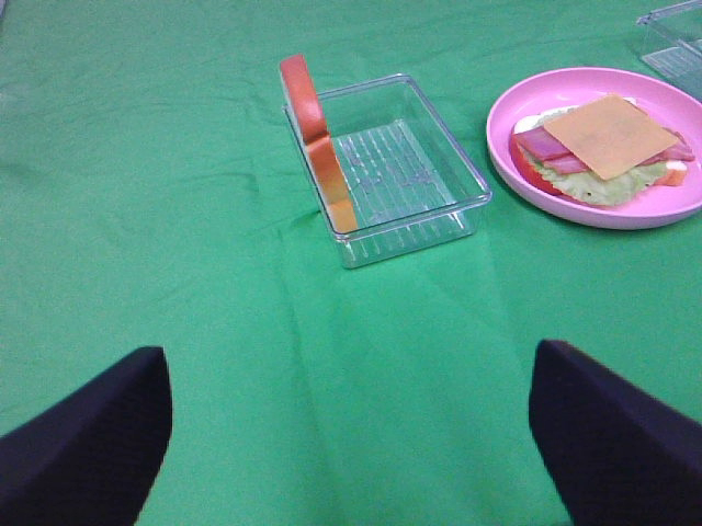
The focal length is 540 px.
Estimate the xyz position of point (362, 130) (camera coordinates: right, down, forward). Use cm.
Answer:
(1.4, -11.4, 56.8)

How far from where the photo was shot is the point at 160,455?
11.5cm

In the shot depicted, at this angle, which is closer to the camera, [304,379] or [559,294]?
[304,379]

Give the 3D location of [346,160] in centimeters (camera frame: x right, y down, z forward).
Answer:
(-0.3, -7.9, 54.0)

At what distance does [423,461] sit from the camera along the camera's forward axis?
0.346 metres

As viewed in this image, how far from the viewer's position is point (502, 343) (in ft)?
1.302

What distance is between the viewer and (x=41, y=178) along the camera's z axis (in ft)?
1.817

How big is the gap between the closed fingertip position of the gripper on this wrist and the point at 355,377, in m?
0.274

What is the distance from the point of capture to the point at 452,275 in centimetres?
43.9

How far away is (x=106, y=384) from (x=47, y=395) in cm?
35.4

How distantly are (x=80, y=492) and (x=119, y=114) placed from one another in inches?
23.86

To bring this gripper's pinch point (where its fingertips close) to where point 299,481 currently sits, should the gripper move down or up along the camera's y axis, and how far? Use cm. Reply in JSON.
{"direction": "down", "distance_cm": 12.1}

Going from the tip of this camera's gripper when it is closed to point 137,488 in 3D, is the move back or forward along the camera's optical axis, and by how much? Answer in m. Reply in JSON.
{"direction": "back", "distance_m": 0.017}

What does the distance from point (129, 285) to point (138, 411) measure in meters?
0.381

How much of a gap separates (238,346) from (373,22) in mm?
494

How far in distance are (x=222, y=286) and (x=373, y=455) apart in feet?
0.604

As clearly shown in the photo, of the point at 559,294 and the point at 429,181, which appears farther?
the point at 429,181

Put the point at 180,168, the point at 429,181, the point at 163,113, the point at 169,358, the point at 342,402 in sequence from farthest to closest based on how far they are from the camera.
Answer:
the point at 163,113 > the point at 180,168 > the point at 429,181 > the point at 169,358 > the point at 342,402

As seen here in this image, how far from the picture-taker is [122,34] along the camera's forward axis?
0.740 metres

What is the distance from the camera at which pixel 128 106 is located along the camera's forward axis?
62.7cm

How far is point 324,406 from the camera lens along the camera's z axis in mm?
374

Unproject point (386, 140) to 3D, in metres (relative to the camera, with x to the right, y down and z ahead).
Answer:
(0.039, -0.101, 0.555)

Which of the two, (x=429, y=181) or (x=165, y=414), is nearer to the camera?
(x=165, y=414)

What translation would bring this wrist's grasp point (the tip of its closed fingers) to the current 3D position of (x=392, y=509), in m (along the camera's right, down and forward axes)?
(0.026, 0.131, 0.208)

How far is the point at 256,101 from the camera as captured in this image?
0.618 m

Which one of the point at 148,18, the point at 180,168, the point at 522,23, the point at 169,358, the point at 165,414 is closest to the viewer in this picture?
the point at 165,414

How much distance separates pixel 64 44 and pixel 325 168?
52.8cm
